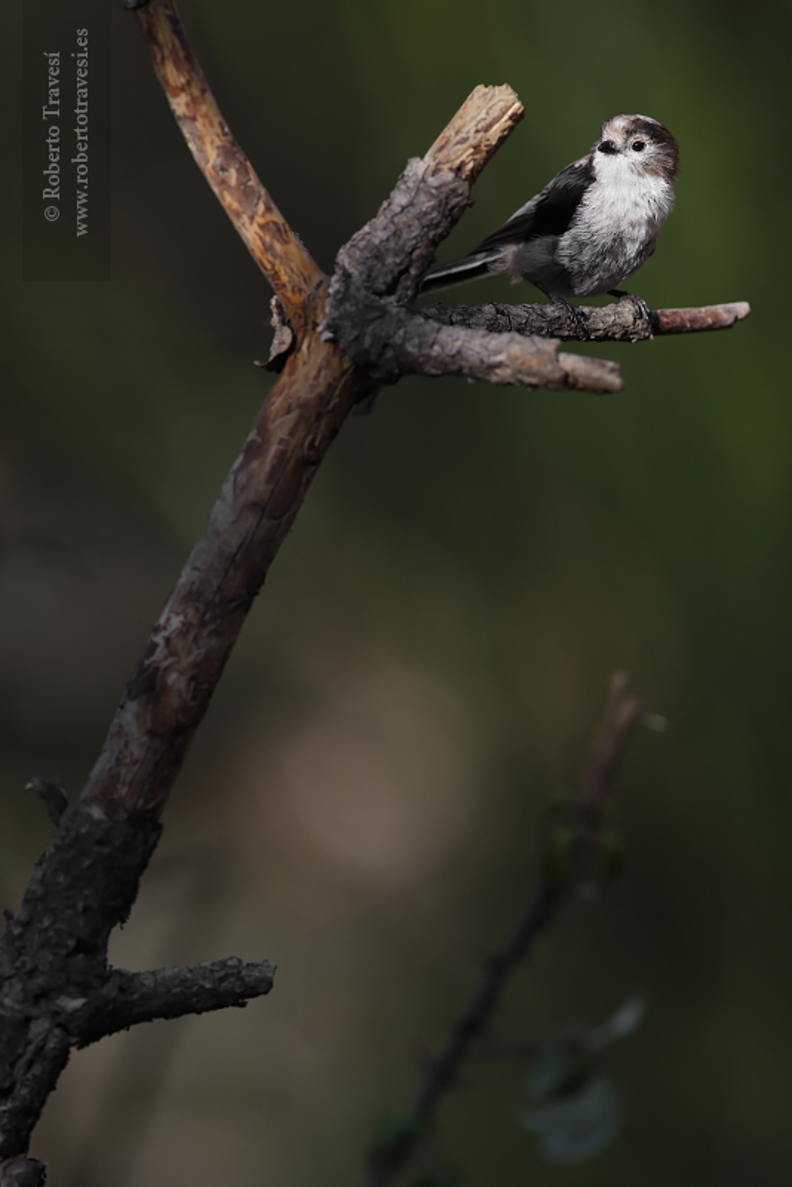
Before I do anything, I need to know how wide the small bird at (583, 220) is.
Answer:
Roughly 50 millimeters.
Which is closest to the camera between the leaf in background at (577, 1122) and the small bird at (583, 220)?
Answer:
The small bird, it seems.
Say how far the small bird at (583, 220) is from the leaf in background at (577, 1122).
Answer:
That's roughly 360 millimeters.
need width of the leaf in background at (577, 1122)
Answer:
About 27 millimeters, judging by the image.
